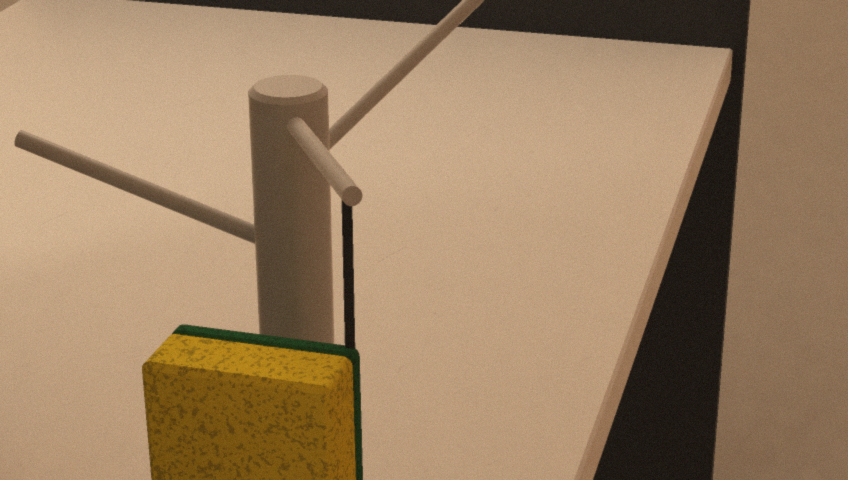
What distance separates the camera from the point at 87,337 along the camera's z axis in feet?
3.214

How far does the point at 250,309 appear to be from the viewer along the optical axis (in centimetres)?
101.1

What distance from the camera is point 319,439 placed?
51.4cm

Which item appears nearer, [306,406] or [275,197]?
[306,406]

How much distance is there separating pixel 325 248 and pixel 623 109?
739 millimetres

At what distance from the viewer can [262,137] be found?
0.593 m

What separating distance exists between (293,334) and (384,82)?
0.319ft

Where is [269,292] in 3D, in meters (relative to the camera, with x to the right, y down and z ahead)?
(-0.055, 0.019, 0.617)

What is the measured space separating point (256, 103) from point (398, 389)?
360 mm

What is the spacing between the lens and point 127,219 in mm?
1132

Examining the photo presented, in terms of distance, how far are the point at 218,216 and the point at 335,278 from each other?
0.428m

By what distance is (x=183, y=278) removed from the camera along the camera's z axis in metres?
1.050

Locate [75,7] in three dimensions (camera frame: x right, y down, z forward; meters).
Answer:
(-0.317, -0.212, 1.571)

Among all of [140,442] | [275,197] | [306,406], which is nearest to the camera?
[306,406]

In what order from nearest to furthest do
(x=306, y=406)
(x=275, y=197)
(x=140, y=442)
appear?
(x=306, y=406)
(x=275, y=197)
(x=140, y=442)

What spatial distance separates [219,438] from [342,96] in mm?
843

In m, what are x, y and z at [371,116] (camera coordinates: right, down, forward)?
(-0.040, -0.094, 1.309)

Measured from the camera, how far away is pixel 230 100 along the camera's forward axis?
1342mm

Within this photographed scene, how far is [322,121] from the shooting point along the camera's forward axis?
595 mm

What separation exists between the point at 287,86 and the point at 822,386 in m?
1.727

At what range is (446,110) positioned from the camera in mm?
1321

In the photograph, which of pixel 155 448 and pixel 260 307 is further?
pixel 260 307
